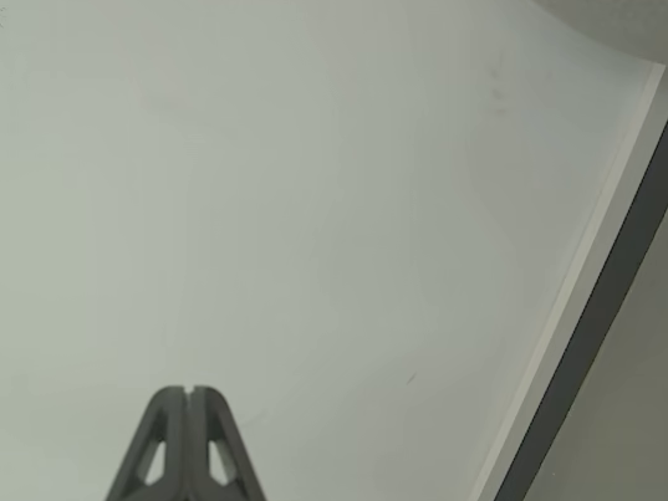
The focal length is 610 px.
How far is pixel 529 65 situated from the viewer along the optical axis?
0.579 m

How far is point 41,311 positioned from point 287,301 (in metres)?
0.238

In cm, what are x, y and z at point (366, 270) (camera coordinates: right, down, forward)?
(2.8, 2.0, 61.1)

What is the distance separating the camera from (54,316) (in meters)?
0.543

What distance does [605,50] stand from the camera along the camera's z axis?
1.942ft

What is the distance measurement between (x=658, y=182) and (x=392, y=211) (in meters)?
0.246

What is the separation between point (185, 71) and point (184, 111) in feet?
0.098

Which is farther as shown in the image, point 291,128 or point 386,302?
point 386,302

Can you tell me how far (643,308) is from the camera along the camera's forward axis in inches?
26.43

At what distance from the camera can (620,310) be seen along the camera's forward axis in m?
0.697

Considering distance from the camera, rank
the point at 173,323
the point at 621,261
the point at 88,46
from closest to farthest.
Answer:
the point at 88,46, the point at 173,323, the point at 621,261

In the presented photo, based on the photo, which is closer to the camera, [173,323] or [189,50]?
[189,50]

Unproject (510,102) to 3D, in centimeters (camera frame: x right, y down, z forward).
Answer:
(14.3, -12.0, 58.7)

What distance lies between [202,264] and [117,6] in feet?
0.717

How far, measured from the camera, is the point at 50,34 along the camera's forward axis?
0.465 metres

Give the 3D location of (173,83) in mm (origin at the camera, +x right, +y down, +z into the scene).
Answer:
(-129, -133, 503)

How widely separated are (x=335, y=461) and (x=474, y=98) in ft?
1.306

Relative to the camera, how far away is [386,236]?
0.603 metres

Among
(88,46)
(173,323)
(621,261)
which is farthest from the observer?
(621,261)

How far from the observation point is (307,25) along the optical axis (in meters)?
0.518

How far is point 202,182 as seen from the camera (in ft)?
1.763

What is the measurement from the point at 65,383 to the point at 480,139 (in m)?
0.450

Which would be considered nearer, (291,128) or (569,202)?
(291,128)
